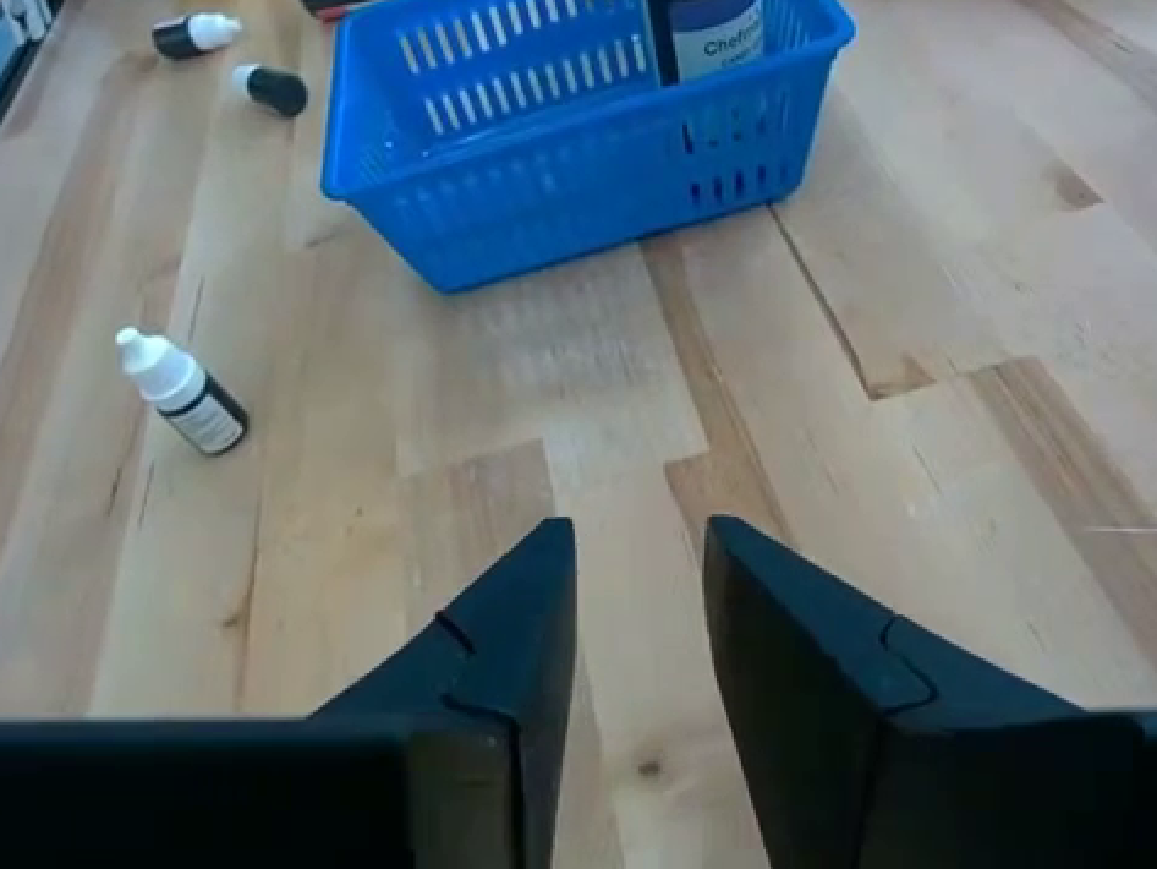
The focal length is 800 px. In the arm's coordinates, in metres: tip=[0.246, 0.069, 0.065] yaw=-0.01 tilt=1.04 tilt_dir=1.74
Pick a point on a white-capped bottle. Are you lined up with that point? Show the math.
White-capped bottle: pixel (189, 400)
Where the gripper would land if it went straight down: (738, 728)
Error right in the picture ≈ -0.146 m
Error up in the picture ≈ 0.097 m
Picture right, in the arm's axes = (cos(yaw), sin(yaw)) = (cos(-0.01), sin(-0.01)) = (1.000, -0.010)
Picture up, in the arm's axes = (-sin(yaw), cos(yaw)) = (0.010, 1.000)
Move = error right · picture right + error up · picture up = -0.146 · (1.000, -0.010) + 0.097 · (0.010, 1.000) = (-0.145, 0.098) m
Goal = tip + move = (0.246, 0.069) + (-0.145, 0.098) = (0.101, 0.167) m
Distance to move = √((-0.145)² + 0.098²) = 0.175 m
Lined up (within 0.02 m)? 0.175 ≥ 0.02, so no
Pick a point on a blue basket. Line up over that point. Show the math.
Blue basket: pixel (517, 150)
Where the gripper would land if it went straight down: (738, 728)
Error right in the picture ≈ -0.036 m
Error up in the picture ≈ 0.143 m
Picture right, in the arm's axes = (cos(yaw), sin(yaw)) = (cos(-0.01), sin(-0.01)) = (1.000, -0.010)
Picture up, in the arm's axes = (-sin(yaw), cos(yaw)) = (0.010, 1.000)
Move = error right · picture right + error up · picture up = -0.036 · (1.000, -0.010) + 0.143 · (0.010, 1.000) = (-0.035, 0.143) m
Goal = tip + move = (0.246, 0.069) + (-0.035, 0.143) = (0.211, 0.212) m
Distance to move = √((-0.035)² + 0.143²) = 0.147 m
Lined up to begin with (within 0.02 m)? 0.147 ≥ 0.02, so no
